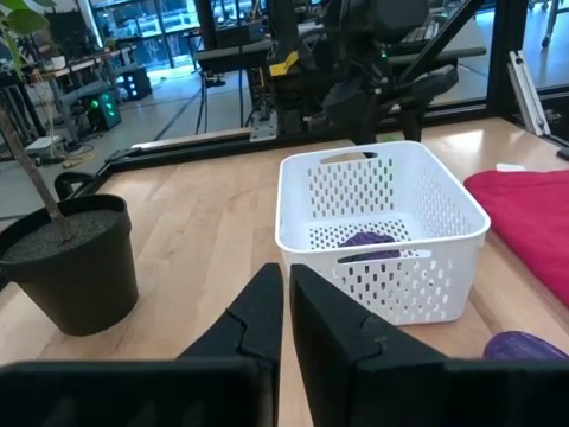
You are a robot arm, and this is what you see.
**Looking at this photo, what's the depth of the spot at pixel (566, 199)?**
I'd estimate 410 mm.

**From this vantage point, how far off is the spot at pixel (203, 30)?**
Its depth is about 1129 mm.

**Let me know the depth of the spot at pixel (61, 76).**
That's 3656 mm.

**Is the spot at pixel (129, 286) nearer the camera than the spot at pixel (91, 23), or is it the reverse?**
The spot at pixel (129, 286) is closer.

**Could you tell me how far apart the spot at pixel (91, 23) and the spot at pixel (77, 142) really are?**
1270 mm

**Estimate how far from the lens the spot at pixel (77, 142) is.**
The depth is 3709 mm.

**how far apart the spot at pixel (203, 30) and the spot at pixel (496, 72)**
That's roughly 812 mm.

